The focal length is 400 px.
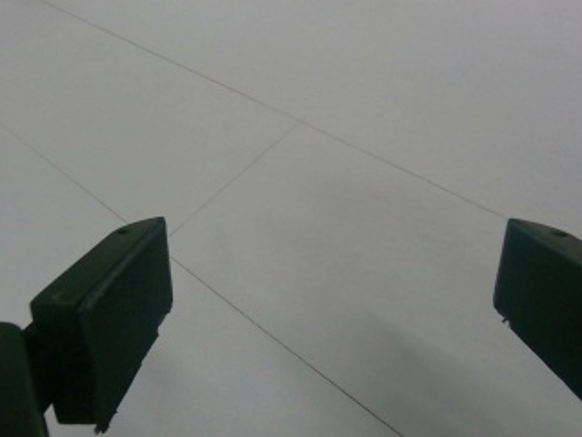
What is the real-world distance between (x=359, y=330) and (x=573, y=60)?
204 mm

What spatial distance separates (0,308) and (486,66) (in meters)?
0.257

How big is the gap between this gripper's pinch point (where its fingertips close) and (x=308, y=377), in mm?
46

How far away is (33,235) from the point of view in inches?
6.52

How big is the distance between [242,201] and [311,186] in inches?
1.20

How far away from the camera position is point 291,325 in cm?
13.6

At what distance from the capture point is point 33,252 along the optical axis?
0.161 meters

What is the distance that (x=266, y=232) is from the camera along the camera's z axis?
0.523 ft

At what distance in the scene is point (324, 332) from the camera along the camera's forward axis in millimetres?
134

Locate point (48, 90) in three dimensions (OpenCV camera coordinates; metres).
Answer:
(-0.140, -0.074, 0.228)

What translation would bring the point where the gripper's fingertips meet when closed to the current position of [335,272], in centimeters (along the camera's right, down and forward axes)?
(0.6, 1.4, 3.5)

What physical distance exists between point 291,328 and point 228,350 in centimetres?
2.2

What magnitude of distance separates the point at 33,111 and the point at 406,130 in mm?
199

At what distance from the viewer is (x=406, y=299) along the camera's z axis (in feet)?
0.457

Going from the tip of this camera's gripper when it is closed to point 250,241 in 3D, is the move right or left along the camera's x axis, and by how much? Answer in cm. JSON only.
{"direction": "left", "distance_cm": 2.6}

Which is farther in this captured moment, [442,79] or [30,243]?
[442,79]

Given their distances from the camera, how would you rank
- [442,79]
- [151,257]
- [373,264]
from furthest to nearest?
[442,79], [373,264], [151,257]

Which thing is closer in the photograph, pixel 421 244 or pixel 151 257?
pixel 151 257

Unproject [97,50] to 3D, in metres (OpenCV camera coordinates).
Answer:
(-0.123, -0.107, 0.251)

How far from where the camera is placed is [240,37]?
250mm

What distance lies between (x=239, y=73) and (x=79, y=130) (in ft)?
0.298

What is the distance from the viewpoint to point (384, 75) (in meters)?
0.218

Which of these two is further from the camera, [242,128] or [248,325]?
[242,128]

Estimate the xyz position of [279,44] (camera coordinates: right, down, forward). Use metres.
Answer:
(-0.007, -0.107, 0.243)

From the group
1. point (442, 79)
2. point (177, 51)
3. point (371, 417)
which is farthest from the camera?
point (177, 51)

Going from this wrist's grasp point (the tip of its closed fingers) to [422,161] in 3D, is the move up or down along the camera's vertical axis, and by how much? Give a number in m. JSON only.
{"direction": "up", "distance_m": 0.032}

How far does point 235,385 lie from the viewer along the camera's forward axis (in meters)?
0.125
